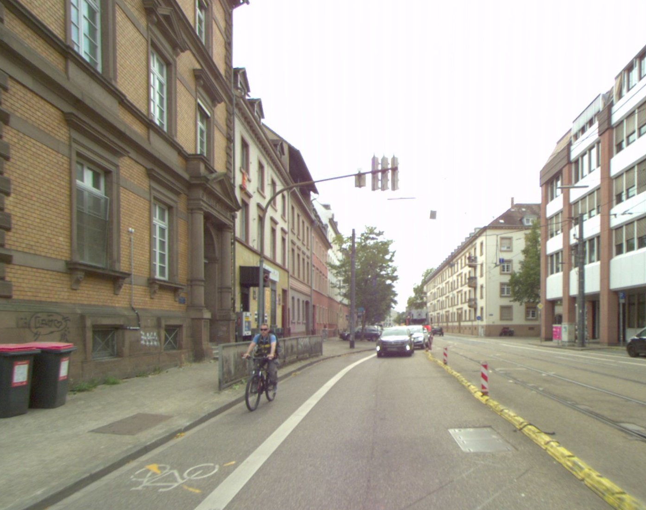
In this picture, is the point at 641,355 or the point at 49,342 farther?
the point at 641,355

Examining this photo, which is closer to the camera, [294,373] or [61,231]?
[61,231]

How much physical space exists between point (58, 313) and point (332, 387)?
6.39 m

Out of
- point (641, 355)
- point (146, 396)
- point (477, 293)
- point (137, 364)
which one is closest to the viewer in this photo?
point (146, 396)

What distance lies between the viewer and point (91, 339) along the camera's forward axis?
9703mm

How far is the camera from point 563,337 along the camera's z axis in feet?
92.3

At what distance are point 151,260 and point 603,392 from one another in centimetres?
1229

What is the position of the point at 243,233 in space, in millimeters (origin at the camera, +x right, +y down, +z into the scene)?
(-3628, -840, 21582)

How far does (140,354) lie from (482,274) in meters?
56.5

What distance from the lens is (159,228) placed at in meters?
13.5

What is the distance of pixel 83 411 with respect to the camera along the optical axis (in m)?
7.63

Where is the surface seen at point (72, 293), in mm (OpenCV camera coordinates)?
(-5021, 889, 9413)

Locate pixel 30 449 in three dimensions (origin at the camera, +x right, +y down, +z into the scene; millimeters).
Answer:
(-3734, 2556, 5644)

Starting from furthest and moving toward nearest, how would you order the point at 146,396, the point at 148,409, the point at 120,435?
the point at 146,396, the point at 148,409, the point at 120,435

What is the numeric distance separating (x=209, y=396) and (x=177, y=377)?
102 inches

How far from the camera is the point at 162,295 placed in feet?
42.5

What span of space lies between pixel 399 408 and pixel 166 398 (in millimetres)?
4912

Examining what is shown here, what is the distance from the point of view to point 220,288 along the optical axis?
17124 millimetres

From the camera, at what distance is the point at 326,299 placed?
49180 mm

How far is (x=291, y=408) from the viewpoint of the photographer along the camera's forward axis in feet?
28.3

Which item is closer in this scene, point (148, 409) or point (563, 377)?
point (148, 409)

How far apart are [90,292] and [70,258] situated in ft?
2.86

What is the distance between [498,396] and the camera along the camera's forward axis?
885cm
